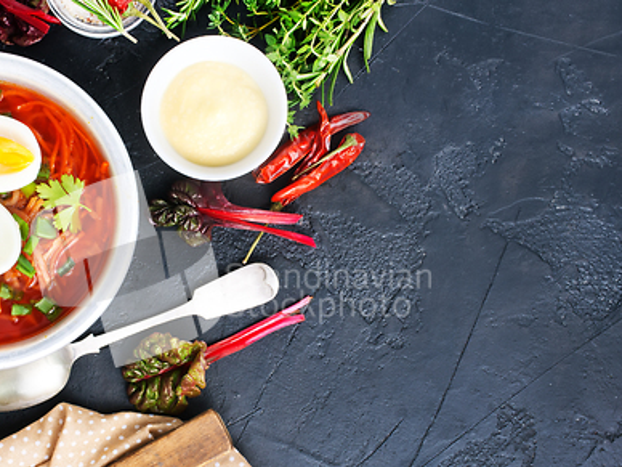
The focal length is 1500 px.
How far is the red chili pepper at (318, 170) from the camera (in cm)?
87.9
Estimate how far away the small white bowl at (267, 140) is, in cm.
85.4
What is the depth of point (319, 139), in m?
0.88
